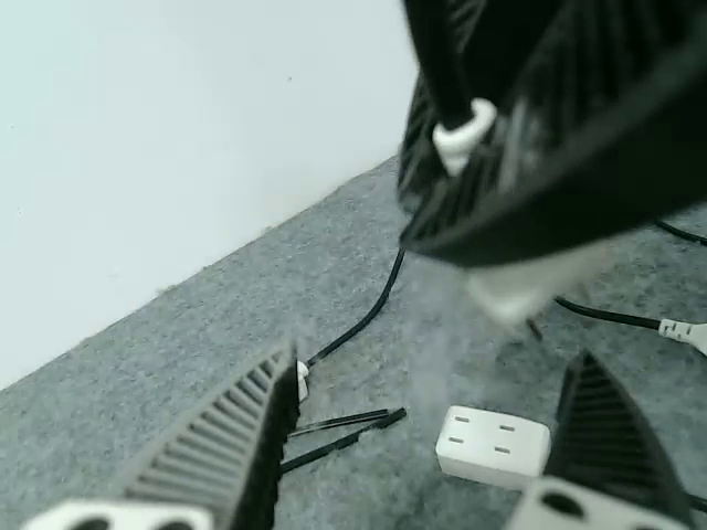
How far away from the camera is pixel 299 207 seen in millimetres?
543

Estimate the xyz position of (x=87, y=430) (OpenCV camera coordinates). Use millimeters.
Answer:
(-187, 117, 355)

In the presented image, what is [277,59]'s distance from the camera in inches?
18.68

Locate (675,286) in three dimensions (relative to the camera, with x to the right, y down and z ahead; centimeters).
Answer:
(19.9, 1.3, 30.6)

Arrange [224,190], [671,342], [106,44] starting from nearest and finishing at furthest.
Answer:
[671,342] < [106,44] < [224,190]

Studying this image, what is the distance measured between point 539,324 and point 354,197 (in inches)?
10.51

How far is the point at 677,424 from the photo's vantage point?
0.782 feet

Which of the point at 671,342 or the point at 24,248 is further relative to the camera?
the point at 24,248

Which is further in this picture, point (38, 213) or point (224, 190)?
point (224, 190)

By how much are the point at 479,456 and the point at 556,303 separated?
5.14 inches

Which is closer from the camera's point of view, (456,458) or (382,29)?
(456,458)

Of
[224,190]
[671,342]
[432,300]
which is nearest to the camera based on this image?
[671,342]

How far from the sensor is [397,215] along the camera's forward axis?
47.2 centimetres

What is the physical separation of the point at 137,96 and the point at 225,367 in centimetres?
23.9

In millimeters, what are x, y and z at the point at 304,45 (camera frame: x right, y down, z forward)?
(-45, -212, 485)

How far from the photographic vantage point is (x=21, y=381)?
428 mm

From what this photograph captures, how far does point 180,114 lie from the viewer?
443mm

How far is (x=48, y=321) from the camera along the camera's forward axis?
43.7 cm

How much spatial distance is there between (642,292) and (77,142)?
0.429 m

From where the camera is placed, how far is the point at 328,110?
1.715 feet

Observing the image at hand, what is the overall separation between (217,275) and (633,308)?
34.7 centimetres

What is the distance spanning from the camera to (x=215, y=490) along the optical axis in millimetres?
80

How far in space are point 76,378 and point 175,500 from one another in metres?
0.390
